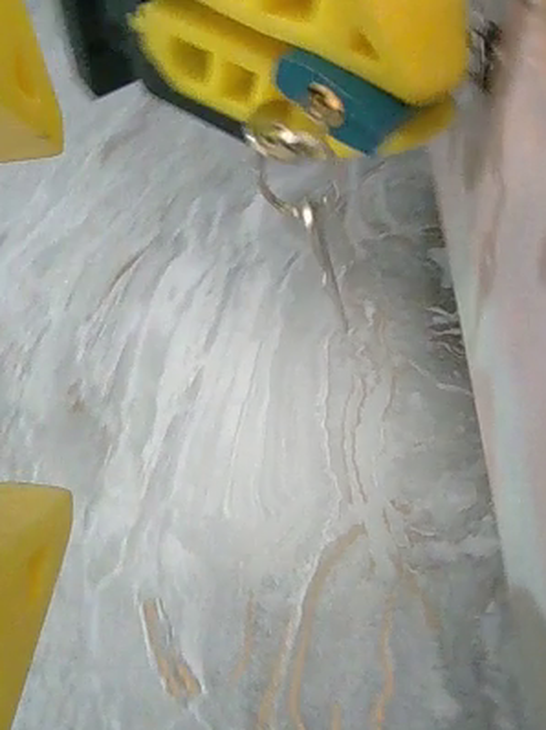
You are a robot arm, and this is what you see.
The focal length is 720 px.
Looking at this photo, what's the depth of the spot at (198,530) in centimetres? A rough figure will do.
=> 17 centimeters
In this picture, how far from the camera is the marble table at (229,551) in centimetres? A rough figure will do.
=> 17 centimeters
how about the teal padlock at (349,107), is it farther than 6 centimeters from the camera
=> yes
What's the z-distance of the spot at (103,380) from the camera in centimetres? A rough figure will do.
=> 21 centimeters
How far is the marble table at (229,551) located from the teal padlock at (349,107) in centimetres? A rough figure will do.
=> 10 centimeters
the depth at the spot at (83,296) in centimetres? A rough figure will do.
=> 24 centimeters
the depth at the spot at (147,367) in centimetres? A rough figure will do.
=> 21 centimeters
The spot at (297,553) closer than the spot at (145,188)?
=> yes
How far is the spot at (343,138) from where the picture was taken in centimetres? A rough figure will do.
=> 13 centimeters
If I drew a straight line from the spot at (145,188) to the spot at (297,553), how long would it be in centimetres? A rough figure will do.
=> 18 centimeters
